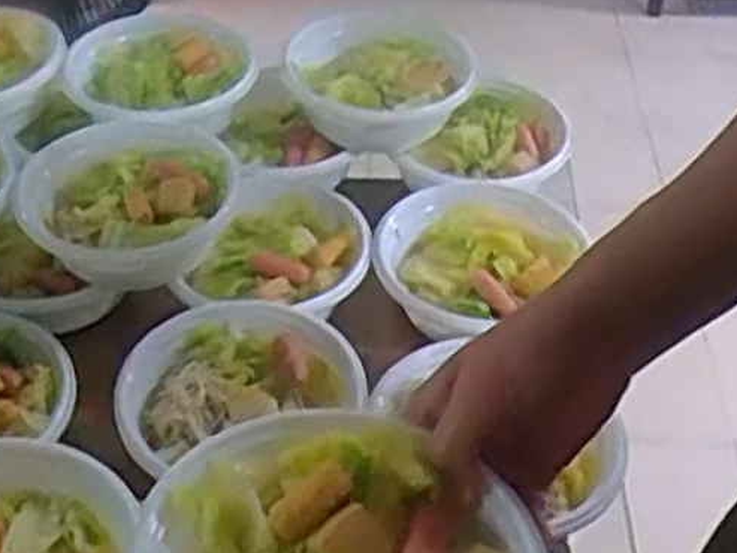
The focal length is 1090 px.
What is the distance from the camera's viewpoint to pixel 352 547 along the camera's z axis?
1.445 ft

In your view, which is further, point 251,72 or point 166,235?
point 251,72

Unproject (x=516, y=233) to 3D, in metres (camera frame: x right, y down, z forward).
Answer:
(0.117, -0.034, 0.878)

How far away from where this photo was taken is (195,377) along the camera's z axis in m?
0.740

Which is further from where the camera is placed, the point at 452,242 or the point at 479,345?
the point at 452,242

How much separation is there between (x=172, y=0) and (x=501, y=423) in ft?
4.206

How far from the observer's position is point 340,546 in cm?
43.9

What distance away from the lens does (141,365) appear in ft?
2.414

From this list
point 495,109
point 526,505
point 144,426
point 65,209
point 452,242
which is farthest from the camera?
point 495,109

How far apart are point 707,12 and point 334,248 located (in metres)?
1.975

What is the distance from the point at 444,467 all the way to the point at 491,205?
45.7cm

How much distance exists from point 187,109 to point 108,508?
361mm

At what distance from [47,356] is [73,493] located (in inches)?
6.00

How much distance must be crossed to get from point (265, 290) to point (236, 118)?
0.646 feet

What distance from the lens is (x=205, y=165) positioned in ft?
2.669

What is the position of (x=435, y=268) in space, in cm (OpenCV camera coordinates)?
(5.3, -0.6, 86.8)

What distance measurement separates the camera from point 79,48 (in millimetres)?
895

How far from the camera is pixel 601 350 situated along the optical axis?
19.11 inches

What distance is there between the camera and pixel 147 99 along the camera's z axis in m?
0.896

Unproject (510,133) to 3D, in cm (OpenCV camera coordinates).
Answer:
(12.4, -12.5, 97.5)

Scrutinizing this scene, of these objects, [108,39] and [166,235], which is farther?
[108,39]

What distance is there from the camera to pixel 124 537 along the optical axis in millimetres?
604

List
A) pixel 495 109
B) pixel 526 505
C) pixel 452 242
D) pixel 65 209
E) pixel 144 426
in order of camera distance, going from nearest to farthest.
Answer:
pixel 526 505 → pixel 144 426 → pixel 65 209 → pixel 452 242 → pixel 495 109
